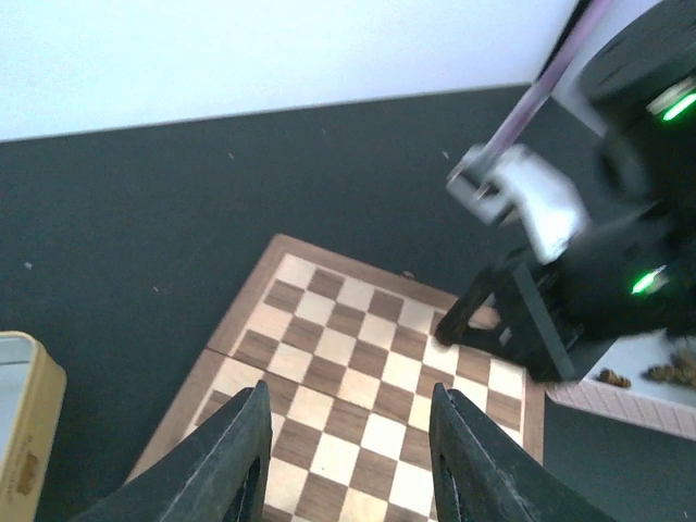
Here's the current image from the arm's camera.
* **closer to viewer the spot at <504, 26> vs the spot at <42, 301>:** the spot at <42, 301>
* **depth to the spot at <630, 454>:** 0.381 m
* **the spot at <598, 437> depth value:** 0.386 m
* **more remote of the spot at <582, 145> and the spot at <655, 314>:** the spot at <582, 145>
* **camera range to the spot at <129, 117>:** 0.558 m
